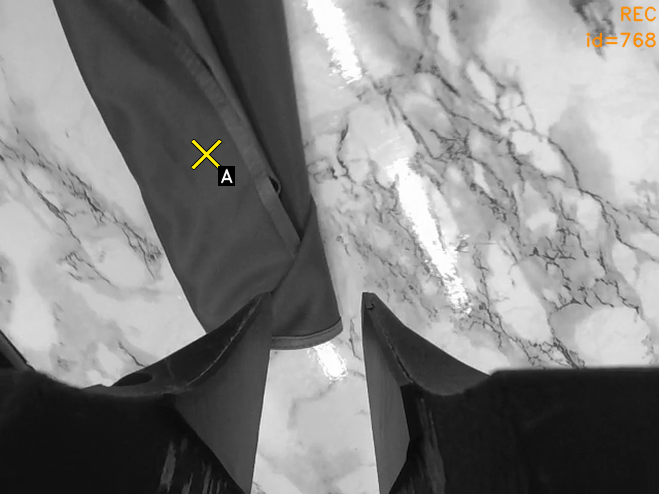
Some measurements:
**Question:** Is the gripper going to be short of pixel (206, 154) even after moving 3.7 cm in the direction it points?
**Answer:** Yes.

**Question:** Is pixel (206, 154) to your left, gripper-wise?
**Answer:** Yes.

